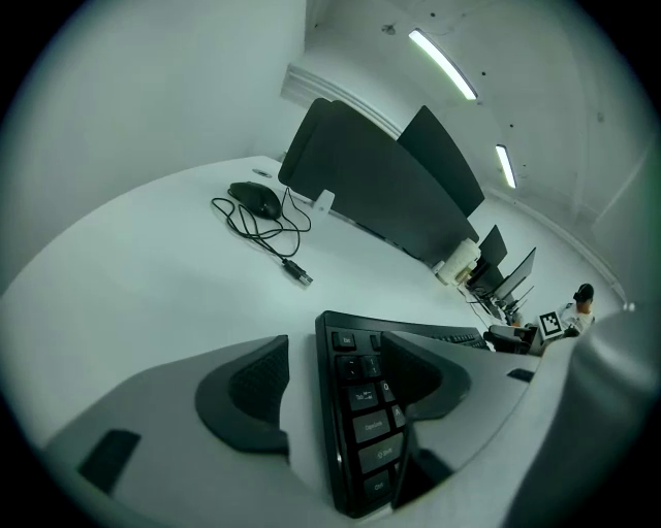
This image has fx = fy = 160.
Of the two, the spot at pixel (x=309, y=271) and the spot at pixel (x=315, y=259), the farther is the spot at pixel (x=315, y=259).
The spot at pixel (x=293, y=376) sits 9 cm from the camera.
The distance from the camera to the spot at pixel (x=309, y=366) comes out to 10 cm.
